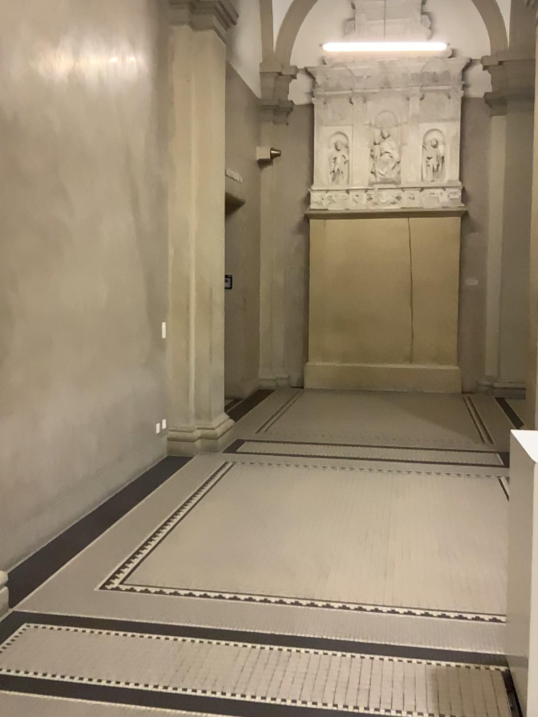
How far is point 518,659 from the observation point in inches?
141

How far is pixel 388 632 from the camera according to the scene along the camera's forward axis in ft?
12.6

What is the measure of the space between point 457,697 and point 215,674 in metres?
0.96

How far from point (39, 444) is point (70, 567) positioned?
746mm

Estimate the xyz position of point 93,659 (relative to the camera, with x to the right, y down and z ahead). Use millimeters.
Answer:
(-751, 1283, 3535)

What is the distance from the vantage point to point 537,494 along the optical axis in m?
2.93

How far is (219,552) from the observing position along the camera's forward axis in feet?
16.0

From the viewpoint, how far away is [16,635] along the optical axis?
3.72 metres

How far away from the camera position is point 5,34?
14.3 feet

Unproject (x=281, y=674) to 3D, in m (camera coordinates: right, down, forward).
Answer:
(0.05, 1.30, 3.43)

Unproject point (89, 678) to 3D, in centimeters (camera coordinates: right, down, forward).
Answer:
(-73, 129, 336)

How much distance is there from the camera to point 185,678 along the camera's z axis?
3390mm

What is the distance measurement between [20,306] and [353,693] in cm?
265

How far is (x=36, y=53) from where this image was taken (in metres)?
4.70

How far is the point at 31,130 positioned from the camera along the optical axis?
463 centimetres
